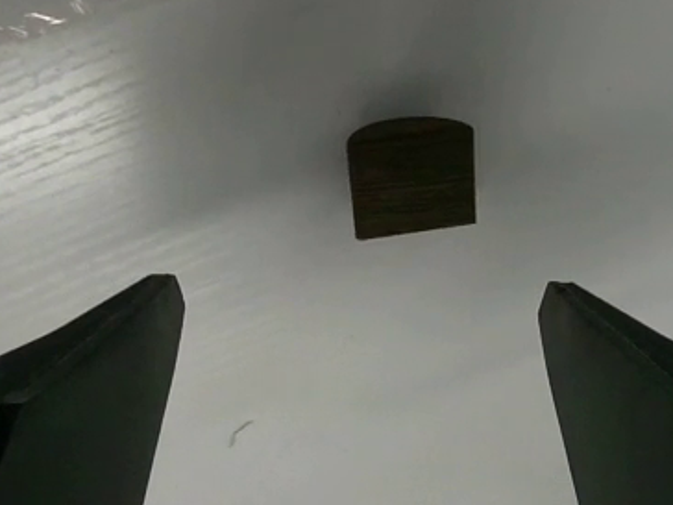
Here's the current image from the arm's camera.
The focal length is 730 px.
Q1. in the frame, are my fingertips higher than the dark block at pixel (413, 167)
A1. no

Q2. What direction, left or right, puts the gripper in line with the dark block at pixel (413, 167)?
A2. right

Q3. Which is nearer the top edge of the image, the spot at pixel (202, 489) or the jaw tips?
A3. the jaw tips

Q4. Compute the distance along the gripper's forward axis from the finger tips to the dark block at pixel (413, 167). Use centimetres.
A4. around 5.8 cm

